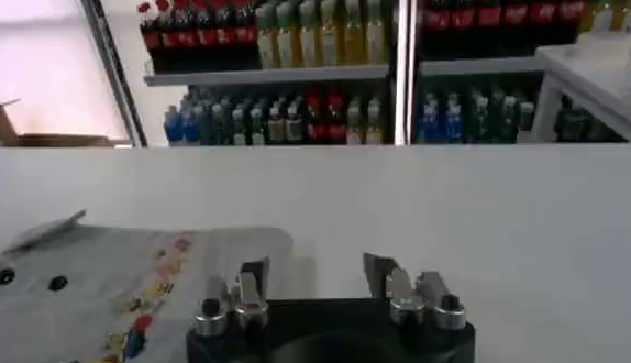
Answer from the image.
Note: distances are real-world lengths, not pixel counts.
the point at x=339, y=113 → the point at x=332, y=275 length	40 inches.
the point at x=307, y=118 rearward offset from the point at x=445, y=210	37 inches.
the point at x=332, y=275 distance from viewpoint	12 inches.
which farther the point at x=339, y=113 vs the point at x=401, y=14	The point at x=339, y=113.
farther one between the point at x=445, y=164 and the point at x=564, y=21	The point at x=564, y=21.
